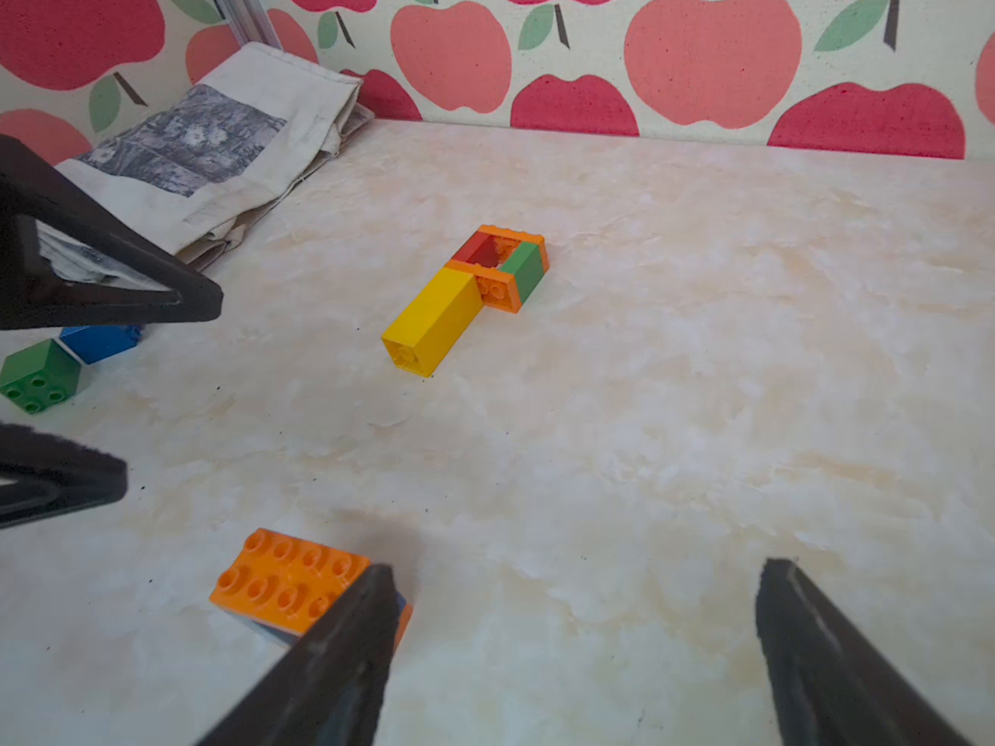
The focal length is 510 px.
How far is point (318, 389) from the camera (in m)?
0.38
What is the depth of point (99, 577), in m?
0.30
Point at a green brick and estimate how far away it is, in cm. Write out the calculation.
Position in the image: (38, 379)
Endpoints: (24, 349), (51, 405)
Size in pixels = √((51 - 24)² + (405 - 349)²) = 62 px
Physical size ≈ 4.8 cm
Depth = focal length · physical size / size in pixels = 510 · 4.8 / 62 = 39.5 cm
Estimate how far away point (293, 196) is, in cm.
59.7
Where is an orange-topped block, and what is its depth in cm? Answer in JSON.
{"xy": [284, 579], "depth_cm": 22.1}
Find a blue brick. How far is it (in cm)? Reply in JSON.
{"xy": [93, 344], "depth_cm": 42.7}
